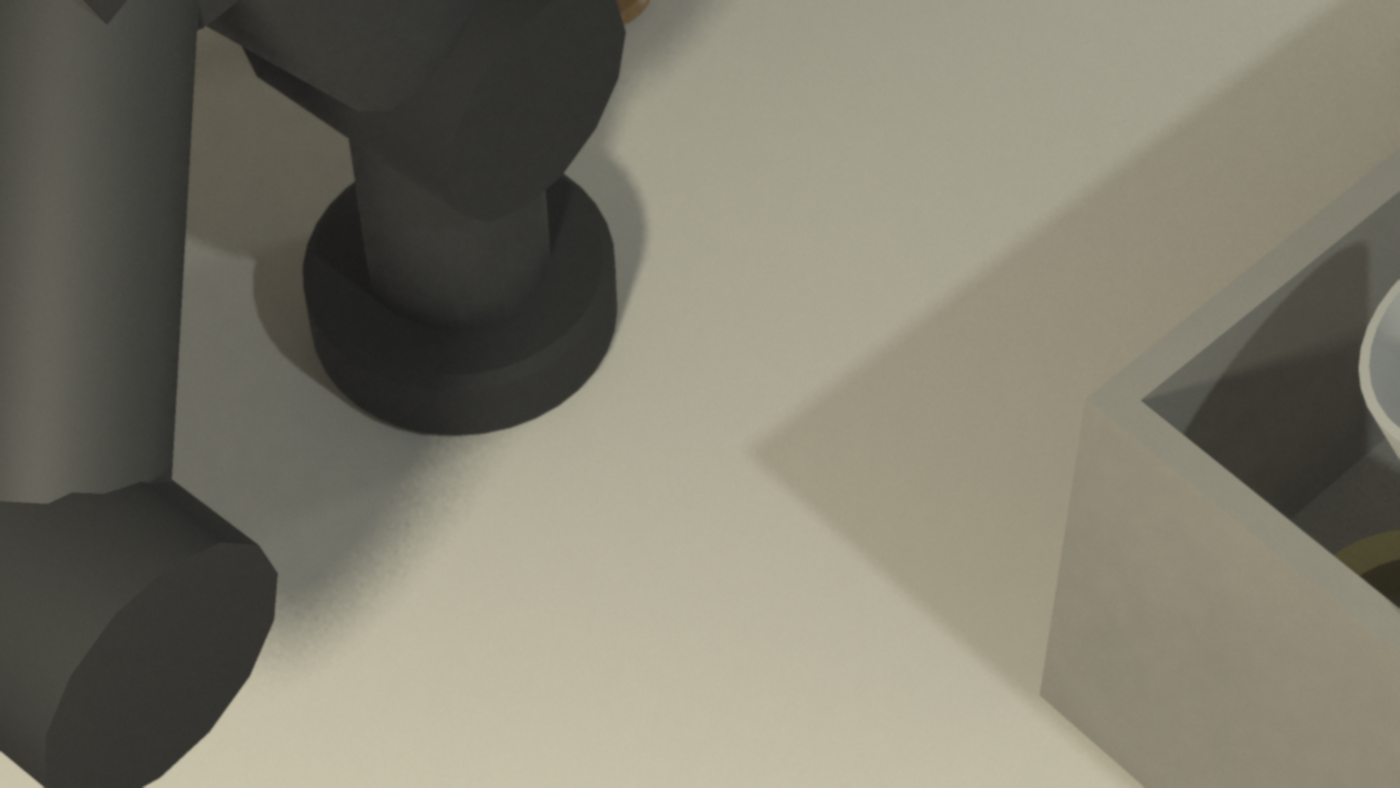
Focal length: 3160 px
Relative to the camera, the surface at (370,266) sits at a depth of one hundred eleven centimetres.
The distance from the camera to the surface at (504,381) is one hundred ten centimetres.
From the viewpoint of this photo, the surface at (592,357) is one hundred thirteen centimetres away.
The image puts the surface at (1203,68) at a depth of one hundred twenty-three centimetres.
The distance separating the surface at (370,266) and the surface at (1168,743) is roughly thirty-two centimetres.
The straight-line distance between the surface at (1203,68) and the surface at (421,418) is thirty-four centimetres.
